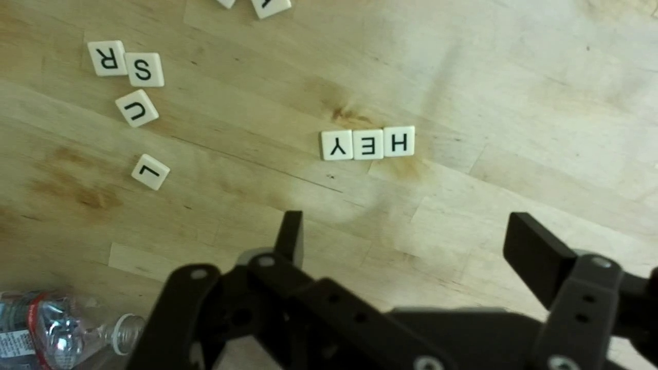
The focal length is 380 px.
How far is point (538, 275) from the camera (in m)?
0.135
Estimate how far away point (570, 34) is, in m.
0.203
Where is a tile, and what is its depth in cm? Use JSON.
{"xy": [135, 106], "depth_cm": 22.4}
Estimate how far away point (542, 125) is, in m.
0.225
